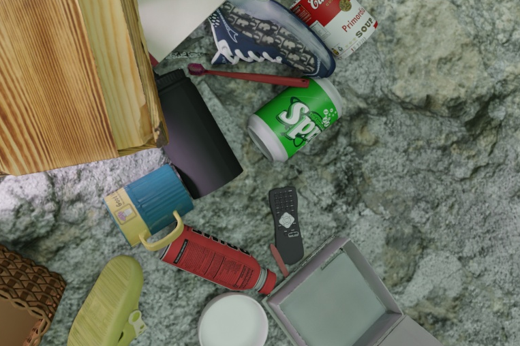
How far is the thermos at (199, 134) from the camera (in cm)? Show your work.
Edges: (156, 76), (219, 188)
Real size parallel to the image plane ≈ 19.1 cm
Size in the image = √((219 − 156)² + (188 − 76)²) = 129 px
Focal length ≈ 630 px
Distance = focal length × real size / size in the image = 630 × 19.1 / 129 = 93.3 cm
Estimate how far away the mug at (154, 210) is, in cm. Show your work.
Edges: (115, 223), (184, 185)
Real size parallel to the image plane ≈ 11.3 cm
Size in the image = √((184 − 115)² + (223 − 185)²) = 79 px
Distance = focal length × real size / size in the image = 630 × 11.3 / 79 = 90.1 cm
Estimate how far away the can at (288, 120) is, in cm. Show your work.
Edges: (257, 147), (334, 86)
Real size parallel to the image plane ≈ 15.2 cm
Size in the image = √((334 − 257)² + (147 − 86)²) = 98 px
Distance = focal length × real size / size in the image = 630 × 15.2 / 98 = 97.7 cm
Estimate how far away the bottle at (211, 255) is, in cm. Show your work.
Edges: (171, 242), (274, 287)
Real size parallel to the image plane ≈ 16.8 cm
Size in the image = √((274 − 171)² + (287 − 242)²) = 112 px
Distance = focal length × real size / size in the image = 630 × 16.8 / 112 = 94.5 cm
